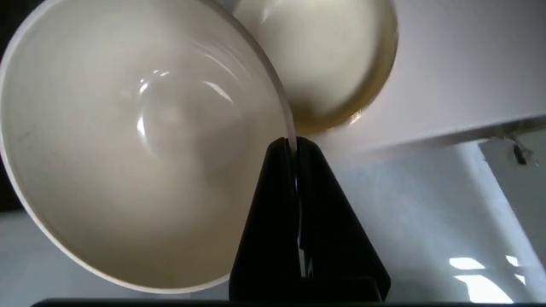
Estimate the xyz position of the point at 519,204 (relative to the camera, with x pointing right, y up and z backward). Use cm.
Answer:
(34.0, -7.2, -37.9)

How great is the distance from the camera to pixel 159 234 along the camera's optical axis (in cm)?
18.0

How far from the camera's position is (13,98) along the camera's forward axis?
150 millimetres

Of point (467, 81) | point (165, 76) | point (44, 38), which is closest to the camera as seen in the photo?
point (44, 38)

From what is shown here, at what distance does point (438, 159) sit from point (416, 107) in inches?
6.26

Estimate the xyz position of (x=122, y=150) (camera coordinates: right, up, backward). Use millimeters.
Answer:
(-103, 1, -191)

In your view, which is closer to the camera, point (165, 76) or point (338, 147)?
point (165, 76)

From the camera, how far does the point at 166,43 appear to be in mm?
165

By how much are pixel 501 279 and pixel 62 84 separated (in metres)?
0.71

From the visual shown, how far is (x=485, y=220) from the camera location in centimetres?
52.9

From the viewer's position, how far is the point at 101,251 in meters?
0.17

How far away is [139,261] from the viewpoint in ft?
0.55

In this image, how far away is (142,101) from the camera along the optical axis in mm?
188

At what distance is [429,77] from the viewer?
453 mm

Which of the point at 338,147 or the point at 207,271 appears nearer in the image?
the point at 207,271

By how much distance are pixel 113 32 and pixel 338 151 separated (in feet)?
1.39

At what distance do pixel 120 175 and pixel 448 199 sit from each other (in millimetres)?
587
